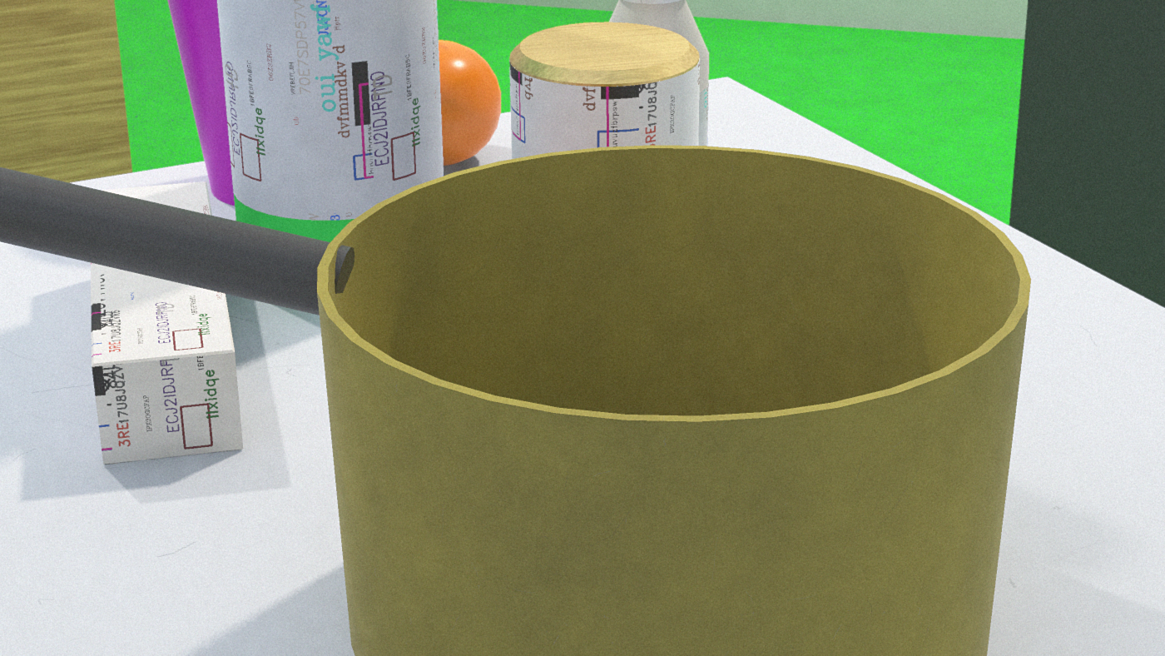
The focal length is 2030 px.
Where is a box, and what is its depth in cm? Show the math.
Location: (162, 356)
Endpoints: (91, 364), (234, 351)
Size in pixels = sqrt((234 - 91)^2 + (364 - 351)^2) = 144 px
Actual size ≈ 4.8 cm
Distance from the camera = focal length * actual size / size in pixels = 2030 * 4.8 / 144 = 67.7 cm
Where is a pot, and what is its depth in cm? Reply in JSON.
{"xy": [637, 332], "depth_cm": 68.7}
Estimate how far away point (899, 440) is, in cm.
50.3
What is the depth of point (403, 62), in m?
0.800
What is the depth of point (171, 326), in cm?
72.1
